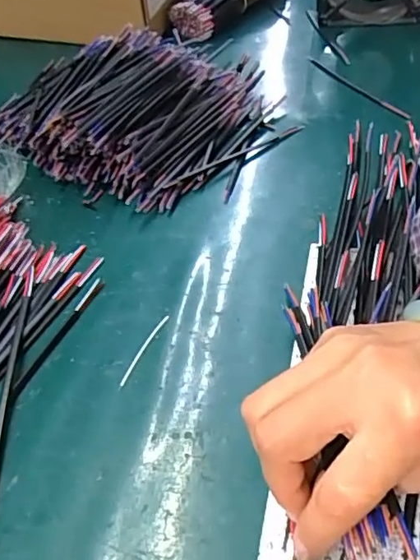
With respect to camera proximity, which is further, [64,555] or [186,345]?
[186,345]

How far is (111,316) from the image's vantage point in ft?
1.156

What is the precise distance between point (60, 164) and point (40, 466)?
25.1cm

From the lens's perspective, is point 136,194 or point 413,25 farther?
point 413,25

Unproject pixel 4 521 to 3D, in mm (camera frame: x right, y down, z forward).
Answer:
(-99, 116, 271)

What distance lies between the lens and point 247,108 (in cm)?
49.4

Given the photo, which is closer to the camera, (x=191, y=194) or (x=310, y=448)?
(x=310, y=448)

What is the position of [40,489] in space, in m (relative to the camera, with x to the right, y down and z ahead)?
(-0.085, 0.104, 0.280)

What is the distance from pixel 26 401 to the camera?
1.035ft

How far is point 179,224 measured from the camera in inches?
16.10

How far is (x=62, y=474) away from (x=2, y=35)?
1.909 ft

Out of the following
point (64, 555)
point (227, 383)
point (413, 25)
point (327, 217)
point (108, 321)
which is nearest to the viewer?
point (64, 555)

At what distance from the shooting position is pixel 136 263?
1.263 ft

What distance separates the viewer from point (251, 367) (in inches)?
12.56

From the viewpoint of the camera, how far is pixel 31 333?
1.129 feet

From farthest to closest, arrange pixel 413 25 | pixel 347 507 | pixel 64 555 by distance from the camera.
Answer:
pixel 413 25, pixel 64 555, pixel 347 507

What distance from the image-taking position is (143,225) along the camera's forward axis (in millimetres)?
412

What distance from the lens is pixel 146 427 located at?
0.298 m

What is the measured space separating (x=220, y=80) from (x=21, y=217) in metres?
0.217

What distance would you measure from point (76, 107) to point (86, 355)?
21.3 cm

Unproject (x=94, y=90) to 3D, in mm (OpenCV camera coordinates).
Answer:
(-97, -160, 454)

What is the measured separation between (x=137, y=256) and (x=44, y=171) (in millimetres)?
138

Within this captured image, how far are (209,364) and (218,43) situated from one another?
0.403 meters
